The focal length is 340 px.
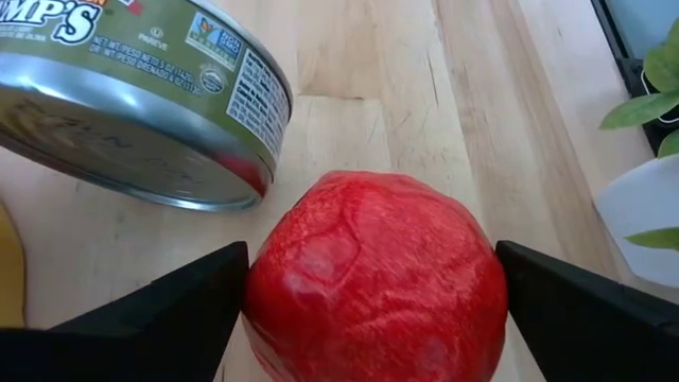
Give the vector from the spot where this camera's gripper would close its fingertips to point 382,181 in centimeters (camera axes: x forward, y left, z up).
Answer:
(-1.2, -0.1, 2.3)

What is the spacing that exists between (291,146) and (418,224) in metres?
0.096

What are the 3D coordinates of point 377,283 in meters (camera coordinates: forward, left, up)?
(0.080, -0.008, -0.021)

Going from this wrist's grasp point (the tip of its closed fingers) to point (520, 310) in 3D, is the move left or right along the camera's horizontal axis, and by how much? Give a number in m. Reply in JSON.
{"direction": "right", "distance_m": 0.039}

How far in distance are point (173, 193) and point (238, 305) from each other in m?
0.061

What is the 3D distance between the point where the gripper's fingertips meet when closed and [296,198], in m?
0.062

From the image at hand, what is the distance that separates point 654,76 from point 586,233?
89 mm

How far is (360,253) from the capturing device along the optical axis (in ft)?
0.271

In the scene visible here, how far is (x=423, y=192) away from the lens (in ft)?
0.318

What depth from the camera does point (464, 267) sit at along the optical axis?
0.084 m

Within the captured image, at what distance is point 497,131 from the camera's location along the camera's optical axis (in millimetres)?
199

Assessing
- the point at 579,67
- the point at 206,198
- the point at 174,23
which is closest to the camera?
the point at 174,23

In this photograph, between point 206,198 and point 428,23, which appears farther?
point 428,23

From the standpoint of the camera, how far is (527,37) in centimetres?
23.0

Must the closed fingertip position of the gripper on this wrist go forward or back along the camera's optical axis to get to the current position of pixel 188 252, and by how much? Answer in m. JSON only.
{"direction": "forward", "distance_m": 0.032}

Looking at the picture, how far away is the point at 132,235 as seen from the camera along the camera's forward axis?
5.46 inches

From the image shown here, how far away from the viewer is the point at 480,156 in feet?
0.627

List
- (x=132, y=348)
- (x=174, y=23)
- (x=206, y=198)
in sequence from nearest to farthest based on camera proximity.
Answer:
(x=132, y=348)
(x=174, y=23)
(x=206, y=198)

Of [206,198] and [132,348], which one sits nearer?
[132,348]

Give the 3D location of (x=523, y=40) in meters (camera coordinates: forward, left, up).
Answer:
(0.228, -0.121, 0.103)

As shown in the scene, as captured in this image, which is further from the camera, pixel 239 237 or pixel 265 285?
pixel 239 237

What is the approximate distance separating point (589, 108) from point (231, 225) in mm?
234

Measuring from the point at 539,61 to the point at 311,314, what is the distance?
233 mm

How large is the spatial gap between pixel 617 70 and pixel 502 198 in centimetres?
15.3

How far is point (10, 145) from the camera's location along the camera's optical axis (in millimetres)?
103

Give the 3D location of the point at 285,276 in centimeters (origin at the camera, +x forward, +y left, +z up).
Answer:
(8.3, 1.4, -2.0)

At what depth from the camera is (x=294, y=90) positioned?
0.176m
